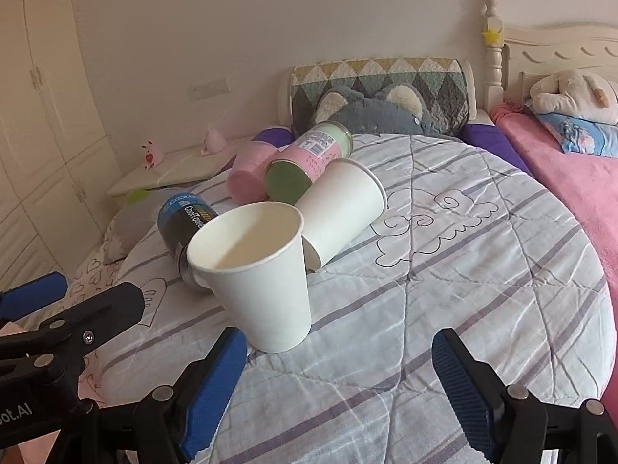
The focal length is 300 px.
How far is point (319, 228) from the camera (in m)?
0.241
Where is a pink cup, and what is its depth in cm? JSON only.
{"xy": [246, 176], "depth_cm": 34.2}
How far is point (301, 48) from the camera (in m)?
1.051
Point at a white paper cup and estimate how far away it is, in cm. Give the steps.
Position in the image: (246, 254)
Opposite edges: (242, 206), (253, 347)
Span in pixels = sqrt((253 - 242)^2 + (347 - 206)^2) = 141 px
Actual span ≈ 9.8 cm
Distance = focal length * actual span / span in pixels = 300 * 9.8 / 141 = 20.9 cm
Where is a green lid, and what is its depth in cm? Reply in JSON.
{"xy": [287, 181], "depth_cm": 32.5}
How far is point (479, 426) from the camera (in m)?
0.067
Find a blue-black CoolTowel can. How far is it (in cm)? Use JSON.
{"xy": [184, 214], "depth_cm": 25.5}
